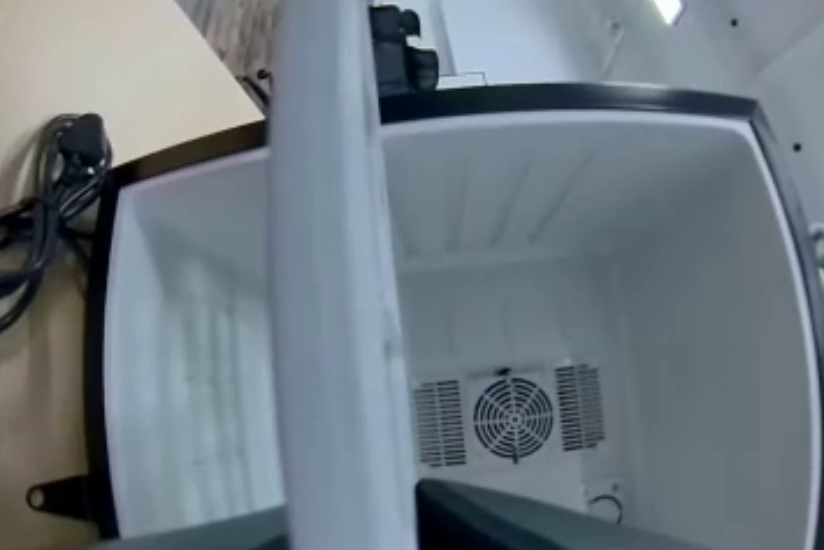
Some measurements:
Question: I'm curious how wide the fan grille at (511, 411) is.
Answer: Measured across, the fan grille at (511, 411) comes to 83 mm.

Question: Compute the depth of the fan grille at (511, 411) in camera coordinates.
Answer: From where the picture was taken, the fan grille at (511, 411) is about 331 mm away.

